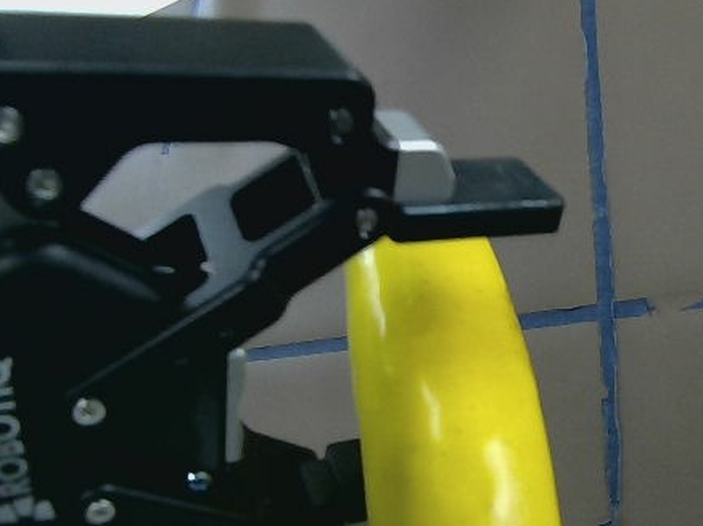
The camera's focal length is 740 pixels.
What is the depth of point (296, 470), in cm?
17.0
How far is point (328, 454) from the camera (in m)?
0.180
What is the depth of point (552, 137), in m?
0.466
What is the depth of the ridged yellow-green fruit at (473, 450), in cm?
14.2
